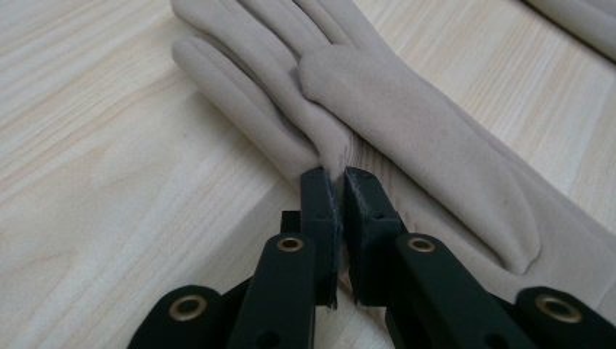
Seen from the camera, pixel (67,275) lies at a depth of 98 mm.
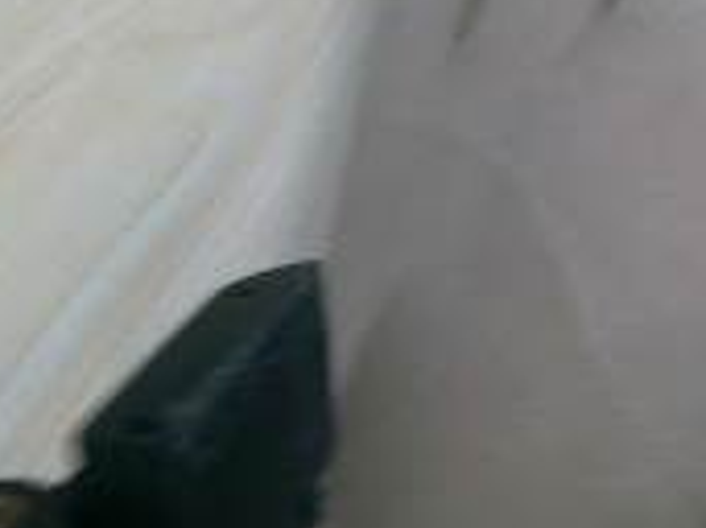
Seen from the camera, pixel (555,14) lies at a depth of 162 mm.
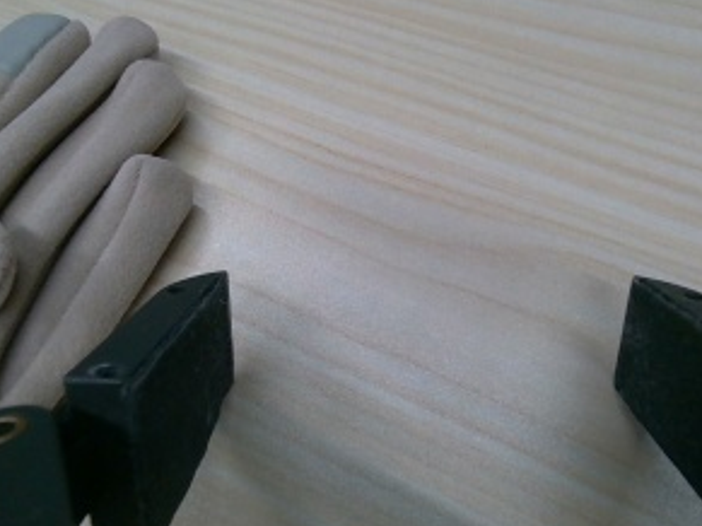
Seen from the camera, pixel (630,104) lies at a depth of 140 mm.
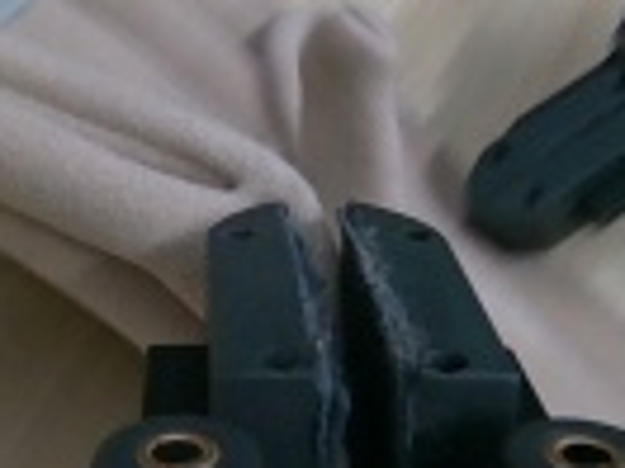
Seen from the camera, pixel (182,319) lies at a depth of 133 mm.
